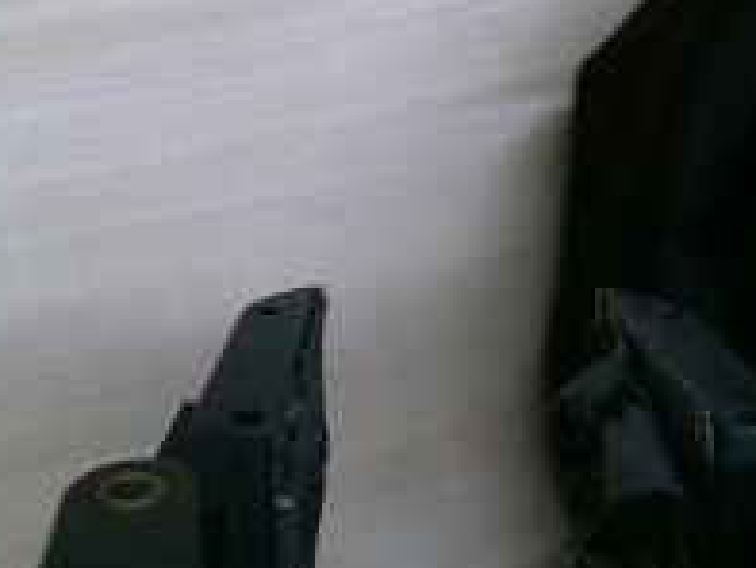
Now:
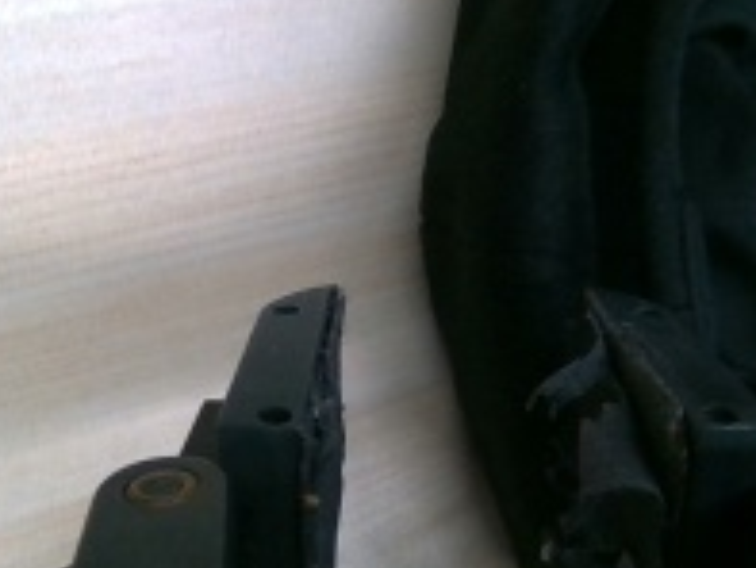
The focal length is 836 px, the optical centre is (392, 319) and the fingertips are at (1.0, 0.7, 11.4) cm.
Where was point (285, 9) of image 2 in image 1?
[403, 199]
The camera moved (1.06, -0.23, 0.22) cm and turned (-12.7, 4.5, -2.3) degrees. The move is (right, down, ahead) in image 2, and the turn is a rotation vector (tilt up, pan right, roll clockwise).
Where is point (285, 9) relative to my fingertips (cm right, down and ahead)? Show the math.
Same point in image 1: (403, 199)
Lens distortion: small
With the camera's turn undone = (403, 199) rotated by (12.7, -4.5, 2.3) degrees = (345, -1)
Parallax in x = 345 - 285 = 60 px
Pixels from centre = 345 - 392 = -47 px
Depth = (focal length × move right - pixels from centre × move ahead) / parallax = (836 × 1.06 - (-47) × 0.22) / 60 = (886.16 - (-10.34)) / 60 = 896.5 / 60 = 14.9 cm
Right of the camera = (x - centre x) × depth / focal length = (285 - 392) × 14.9 / 836 = -1.9 cm
Down from the camera = (y - centre y) × depth / focal length = (9 - 319) × 14.9 / 836 = -5.5 cm
Offset = (right, down, depth) - fingertips = (-1.9, -5.5, 14.9) - (1.0, 0.7, 11.4) = (-2.9, -6.2, 3.5) cm
If I closed now, would that point be between the fingertips? no
